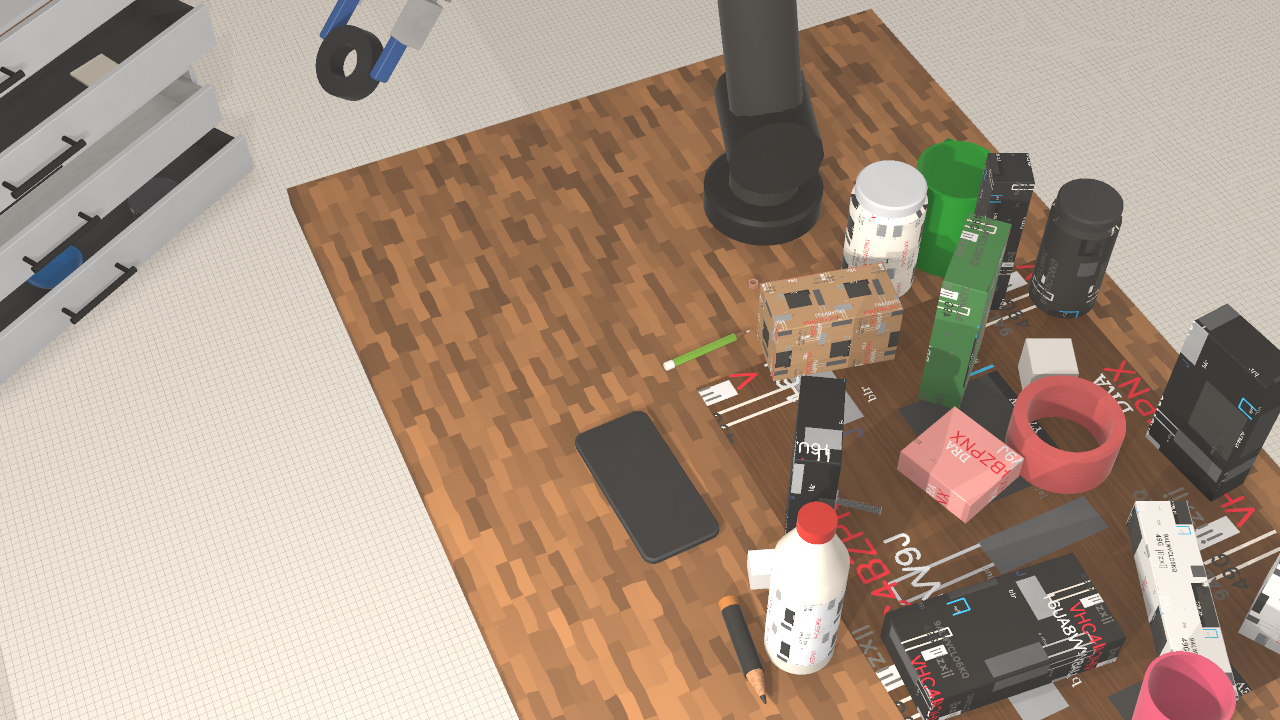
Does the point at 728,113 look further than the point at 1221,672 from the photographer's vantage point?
Yes

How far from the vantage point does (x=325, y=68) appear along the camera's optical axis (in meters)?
1.417

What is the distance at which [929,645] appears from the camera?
1239 millimetres

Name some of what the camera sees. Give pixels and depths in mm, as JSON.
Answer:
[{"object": "pencil", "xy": [703, 350], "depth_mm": 1483}]

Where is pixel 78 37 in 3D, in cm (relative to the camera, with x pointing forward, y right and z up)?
(224.3, -82.5, 47.4)

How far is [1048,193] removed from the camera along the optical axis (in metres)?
2.539

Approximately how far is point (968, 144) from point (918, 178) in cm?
9.9

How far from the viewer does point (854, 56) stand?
5.816 feet

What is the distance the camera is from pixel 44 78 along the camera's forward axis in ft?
7.627

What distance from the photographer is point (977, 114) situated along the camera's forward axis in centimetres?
266.4

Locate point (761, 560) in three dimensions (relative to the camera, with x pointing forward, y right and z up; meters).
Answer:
(1.311, 0.104, -0.172)

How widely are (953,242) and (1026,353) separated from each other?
142mm

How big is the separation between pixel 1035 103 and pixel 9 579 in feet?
5.993

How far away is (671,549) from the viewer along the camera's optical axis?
4.392ft

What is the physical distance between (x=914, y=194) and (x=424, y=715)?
957 mm

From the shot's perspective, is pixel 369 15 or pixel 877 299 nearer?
pixel 877 299

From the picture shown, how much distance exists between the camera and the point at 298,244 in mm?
2479

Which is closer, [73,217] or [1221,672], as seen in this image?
[1221,672]
